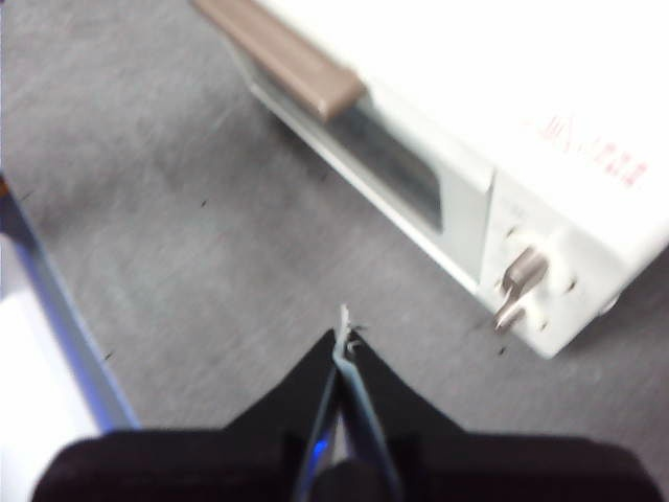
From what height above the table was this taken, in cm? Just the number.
36.8
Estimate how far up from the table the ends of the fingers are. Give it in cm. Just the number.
23.8
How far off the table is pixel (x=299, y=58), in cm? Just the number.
19.2
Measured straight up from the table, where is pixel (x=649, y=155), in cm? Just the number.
19.8
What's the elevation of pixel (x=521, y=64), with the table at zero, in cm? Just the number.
19.9
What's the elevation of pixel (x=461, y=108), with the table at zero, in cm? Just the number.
20.2
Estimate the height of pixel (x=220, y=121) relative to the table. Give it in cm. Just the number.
0.0
